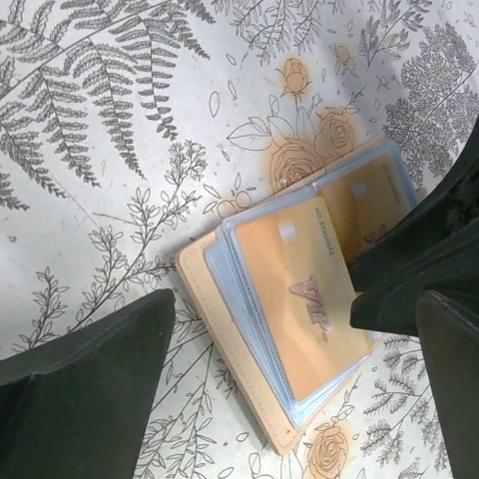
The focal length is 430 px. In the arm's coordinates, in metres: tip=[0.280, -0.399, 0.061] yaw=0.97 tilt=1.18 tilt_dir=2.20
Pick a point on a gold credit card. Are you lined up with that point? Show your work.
Gold credit card: at (286, 239)
Spot straight below the gripper: (232, 302)
Error right in the picture ≈ 0.023 m
Error up in the picture ≈ 0.029 m
Picture right, in the arm's axes = (cos(yaw), sin(yaw)) = (cos(0.97), sin(0.97)) = (0.565, 0.825)
Picture up, in the arm's axes = (-sin(yaw), cos(yaw)) = (-0.825, 0.565)
Move = error right · picture right + error up · picture up = 0.023 · (0.565, 0.825) + 0.029 · (-0.825, 0.565) = (-0.011, 0.035) m
New position = tip + move = (0.280, -0.399) + (-0.011, 0.035) = (0.269, -0.364) m
Length of the move = √((-0.011)² + 0.035²) = 0.037 m
Lined up (within 0.02 m)? 0.037 ≥ 0.02, so no
